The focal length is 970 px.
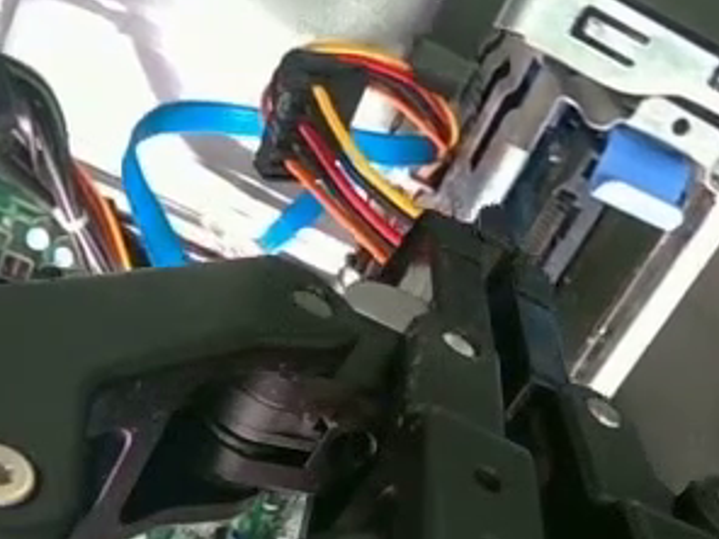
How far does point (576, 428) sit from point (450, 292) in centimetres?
2.7

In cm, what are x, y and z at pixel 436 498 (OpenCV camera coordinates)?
(0.7, 2.0, 8.2)

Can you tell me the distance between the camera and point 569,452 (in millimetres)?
115

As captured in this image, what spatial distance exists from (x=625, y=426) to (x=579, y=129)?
7.3cm

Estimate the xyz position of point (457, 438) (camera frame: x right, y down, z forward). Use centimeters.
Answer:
(1.0, 1.7, 9.3)

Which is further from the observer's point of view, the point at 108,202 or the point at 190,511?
the point at 108,202

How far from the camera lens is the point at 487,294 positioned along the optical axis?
0.154 metres

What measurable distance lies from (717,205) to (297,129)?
7.8 cm

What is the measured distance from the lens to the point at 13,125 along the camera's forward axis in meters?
0.230

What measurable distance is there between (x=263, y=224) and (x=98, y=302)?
0.850 ft

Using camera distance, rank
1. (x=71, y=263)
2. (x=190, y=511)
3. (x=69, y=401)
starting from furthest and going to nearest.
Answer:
(x=71, y=263)
(x=190, y=511)
(x=69, y=401)

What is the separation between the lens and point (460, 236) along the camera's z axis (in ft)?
0.517

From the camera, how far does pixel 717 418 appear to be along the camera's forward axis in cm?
24.8

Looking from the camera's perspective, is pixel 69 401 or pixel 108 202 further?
pixel 108 202

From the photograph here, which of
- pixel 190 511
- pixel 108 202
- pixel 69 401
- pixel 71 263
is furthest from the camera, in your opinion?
pixel 71 263

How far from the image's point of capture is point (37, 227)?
0.334 meters

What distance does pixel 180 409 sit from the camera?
10.7 cm

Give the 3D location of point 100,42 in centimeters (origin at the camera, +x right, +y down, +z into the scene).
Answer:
(-8.5, -7.4, 32.7)

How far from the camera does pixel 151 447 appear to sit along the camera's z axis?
0.338ft

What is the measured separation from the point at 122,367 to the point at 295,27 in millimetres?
250

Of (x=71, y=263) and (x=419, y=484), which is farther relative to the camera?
(x=71, y=263)

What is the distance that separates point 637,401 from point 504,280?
17.4 cm

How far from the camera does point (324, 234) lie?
0.325 meters
